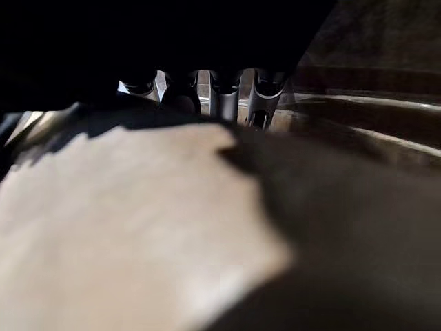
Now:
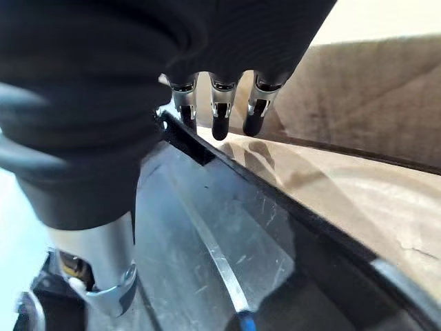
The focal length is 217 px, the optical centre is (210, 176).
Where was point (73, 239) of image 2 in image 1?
moved
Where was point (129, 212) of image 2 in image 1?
on the gripper
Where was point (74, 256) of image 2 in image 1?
moved
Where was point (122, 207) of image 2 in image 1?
on the gripper
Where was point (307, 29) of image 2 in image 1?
on the gripper
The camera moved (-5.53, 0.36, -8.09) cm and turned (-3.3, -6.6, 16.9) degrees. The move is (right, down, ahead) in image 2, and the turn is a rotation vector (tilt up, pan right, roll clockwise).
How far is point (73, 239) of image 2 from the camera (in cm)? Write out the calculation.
In image 1: it moved, so can't triangulate
Depth by eye ~ 6.4 cm
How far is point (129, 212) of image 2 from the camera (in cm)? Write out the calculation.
In image 1: it moves with the camera, so can't triangulate
Depth by eye ~ 7.0 cm
